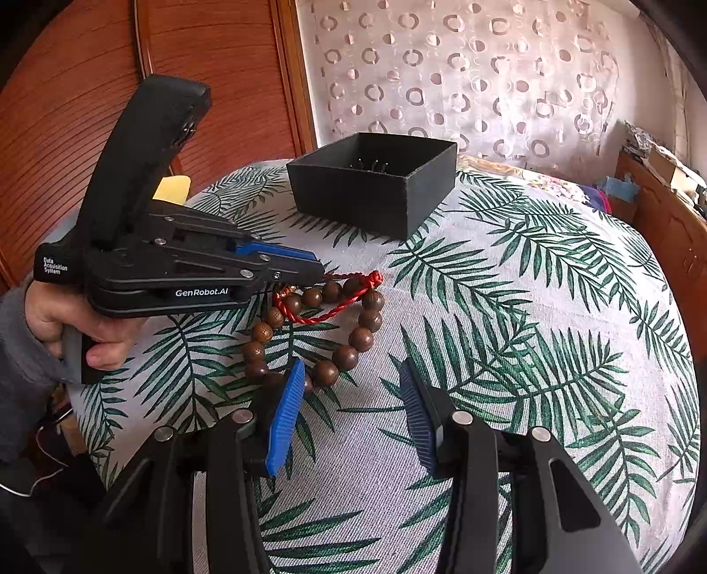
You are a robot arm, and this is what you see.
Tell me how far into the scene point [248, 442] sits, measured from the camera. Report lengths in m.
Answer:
0.068 m
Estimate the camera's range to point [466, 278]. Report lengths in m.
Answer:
0.179 m
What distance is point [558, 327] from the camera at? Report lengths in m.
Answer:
0.140 m
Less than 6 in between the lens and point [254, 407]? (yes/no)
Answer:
yes
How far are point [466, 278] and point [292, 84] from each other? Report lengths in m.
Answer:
1.422 m
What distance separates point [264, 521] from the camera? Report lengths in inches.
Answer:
3.5 in
